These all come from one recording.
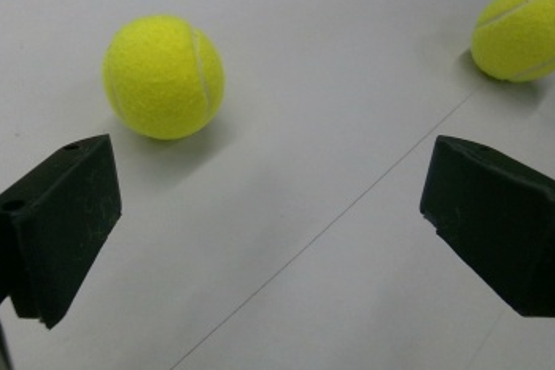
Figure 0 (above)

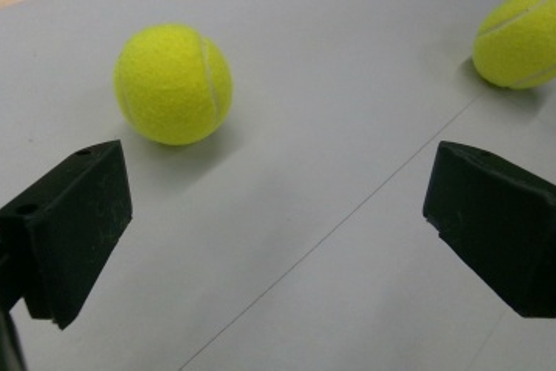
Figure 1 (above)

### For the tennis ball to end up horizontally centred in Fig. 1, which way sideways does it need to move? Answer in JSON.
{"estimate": "right"}

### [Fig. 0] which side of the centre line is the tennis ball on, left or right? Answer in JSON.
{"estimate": "left"}

